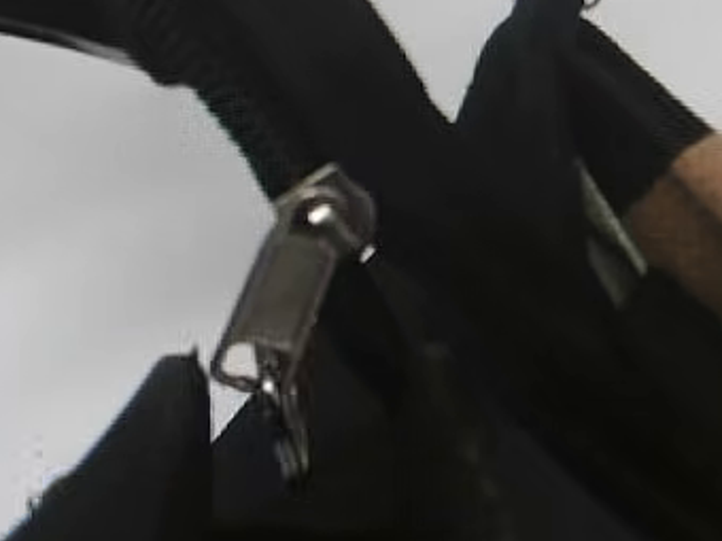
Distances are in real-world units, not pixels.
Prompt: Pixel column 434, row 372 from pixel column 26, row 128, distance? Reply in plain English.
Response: Just about 25.0 cm.

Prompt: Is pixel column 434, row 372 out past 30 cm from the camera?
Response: No

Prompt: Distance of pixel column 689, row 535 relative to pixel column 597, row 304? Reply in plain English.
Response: About 3.1 cm apart.

